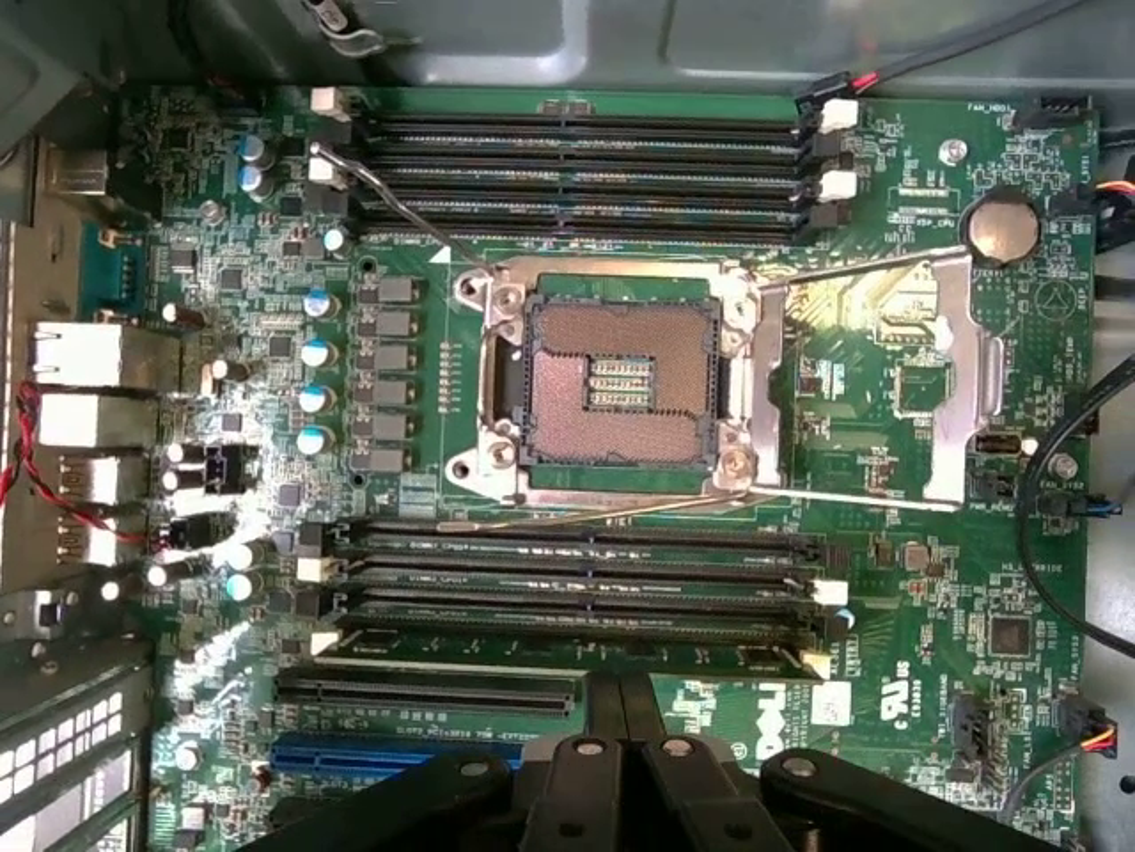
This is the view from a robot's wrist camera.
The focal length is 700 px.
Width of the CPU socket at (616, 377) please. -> 7.3 centimeters
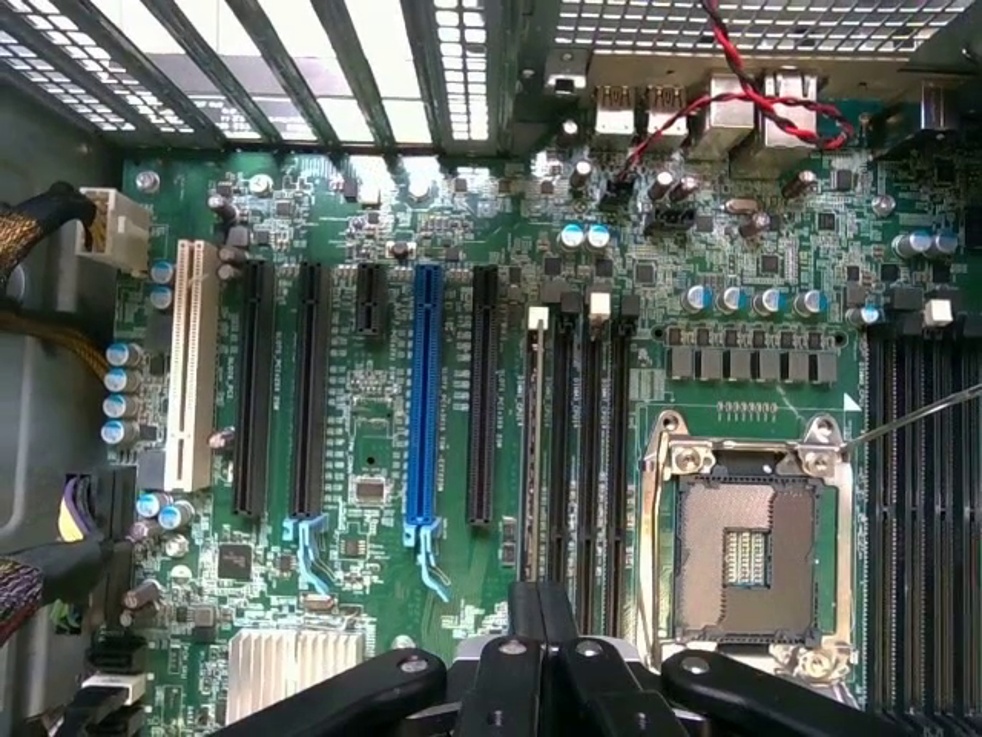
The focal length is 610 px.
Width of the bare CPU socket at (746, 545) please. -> 4.9 centimeters
